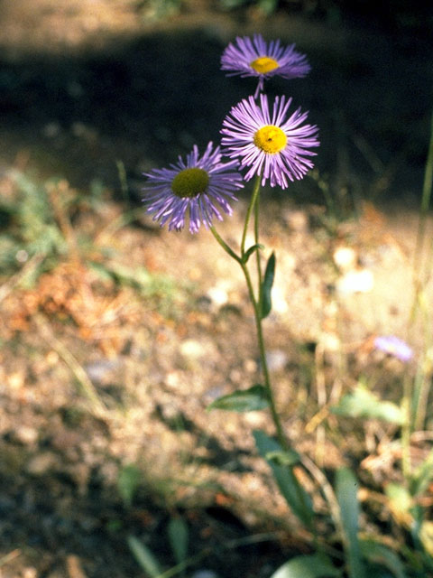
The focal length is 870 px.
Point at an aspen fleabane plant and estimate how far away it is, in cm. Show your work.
Location: (219, 182)
Edges: (241, 38), (306, 526)
Span in pixels = sqrt((306 - 241)^2 + (526 - 38)^2) = 492 px
Physical span: about 19.9 cm
Distance = focal length * physical span / span in pixels = 870 * 19.9 / 492 = 35.2 cm
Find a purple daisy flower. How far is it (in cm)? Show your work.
Location: (192, 190)
Edges: (146, 209), (236, 172)
Span in pixels = sqrt((236 - 146)^2 + (209 - 172)^2) = 97 px
Physical span: about 4.0 cm
Distance = focal length * physical span / span in pixels = 870 * 4.0 / 97 = 35.9 cm
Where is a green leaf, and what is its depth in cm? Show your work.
Location: (286, 480)
Edges: (257, 430), (311, 525)
Span in pixels = sqrt((311 - 257)^2 + (525 - 430)^2) = 109 px
Physical span: about 5.6 cm
Distance = focal length * physical span / span in pixels = 870 * 5.6 / 109 = 44.7 cm
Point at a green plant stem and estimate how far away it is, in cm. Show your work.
Location: (256, 310)
Edges: (256, 180), (283, 448)
Span in pixels = sqrt((283 - 256)^2 + (448 - 180)^2) = 269 px
Physical span: about 12.2 cm
Distance = focal length * physical span / span in pixels = 870 * 12.2 / 269 = 39.5 cm
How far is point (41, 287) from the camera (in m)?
0.613
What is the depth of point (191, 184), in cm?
35.1
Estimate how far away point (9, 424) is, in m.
0.527
